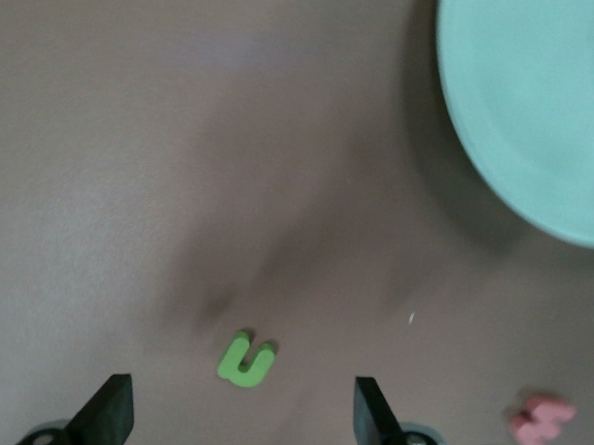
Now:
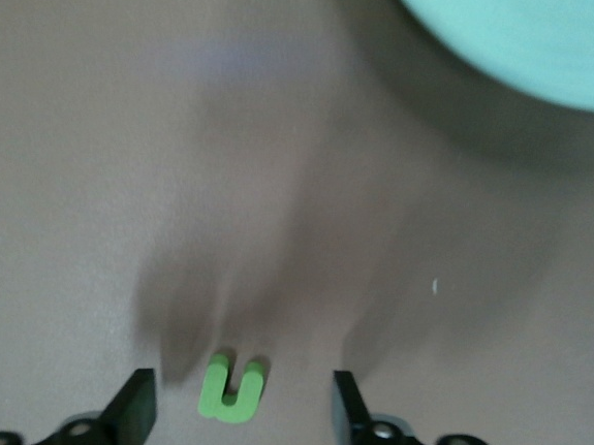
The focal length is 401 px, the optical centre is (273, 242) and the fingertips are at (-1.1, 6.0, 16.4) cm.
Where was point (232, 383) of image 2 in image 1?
[246, 355]
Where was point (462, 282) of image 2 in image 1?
[430, 320]
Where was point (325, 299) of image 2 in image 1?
[331, 308]
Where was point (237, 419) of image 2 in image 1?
[246, 384]
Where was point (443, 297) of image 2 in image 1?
[417, 329]
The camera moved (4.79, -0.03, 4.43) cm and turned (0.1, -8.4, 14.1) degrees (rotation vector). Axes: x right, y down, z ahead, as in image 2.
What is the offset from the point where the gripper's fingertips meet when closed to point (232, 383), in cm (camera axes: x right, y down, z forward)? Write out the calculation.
Match in image 1: (246, 355)
Lens distortion: small
Without the rotation = (246, 355) rotated by (-0.1, 8.4, -14.1) degrees = (333, 352)
Shift in x = 333 − 232 = 101 px
Pixels from centre = 333 − 273 = 60 px
Depth = (focal length × move right − pixels from centre × move ahead) ÷ shift = (401 × 4.79 − 60 × 4.43) ÷ 101 = (1920.79 − 265.8) ÷ 101 = 1654.99 ÷ 101 = 16.4 cm
Right of the camera = (x − centre x) × depth ÷ focal length = (232 − 273) × 16.4 ÷ 401 = -1.7 cm
Down from the camera = (y − centre y) × depth ÷ focal length = (383 − 242) × 16.4 ÷ 401 = 5.8 cm
Offset = (right, down, depth) − fingertips = (-1.7, 5.8, 16.4) − (-1.1, 6.0, 16.4) = (-0.6, -0.2, 0.0) cm
Would the fingertips close on that exact spot? yes
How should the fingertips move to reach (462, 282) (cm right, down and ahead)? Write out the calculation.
Match in image 1: (430, 320)
Lens distortion: small
Without the rotation = (430, 320) rotated by (-0.1, 8.4, -14.1) degrees = (518, 275)
Shift in x = 518 − 462 = 56 px
Pixels from centre = 518 − 273 = 245 px
Depth = (focal length × move right − pixels from centre × move ahead) ÷ shift = (401 × 4.79 − 245 × 4.43) ÷ 56 = (1920.79 − 1085.35) ÷ 56 = 835.44 ÷ 56 = 14.9 cm
Right of the camera = (x − centre x) × depth ÷ focal length = (462 − 273) × 14.9 ÷ 401 = 7.0 cm
Down from the camera = (y − centre y) × depth ÷ focal length = (282 − 242) × 14.9 ÷ 401 = 1.5 cm
Offset = (right, down, depth) − fingertips = (7.0, 1.5, 14.9) − (-1.1, 6.0, 16.4) = (8.1, -4.5, -1.5) cm
Would the fingertips close on that exact spot? no
